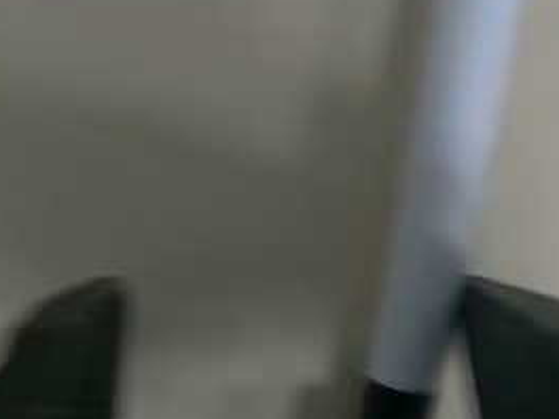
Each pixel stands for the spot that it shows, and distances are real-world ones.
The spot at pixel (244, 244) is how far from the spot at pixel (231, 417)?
Roughly 24 mm in a straight line.
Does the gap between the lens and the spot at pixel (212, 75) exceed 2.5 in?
yes
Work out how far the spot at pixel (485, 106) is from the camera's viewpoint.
Somewhere near 92 mm.
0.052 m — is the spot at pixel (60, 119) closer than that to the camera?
no
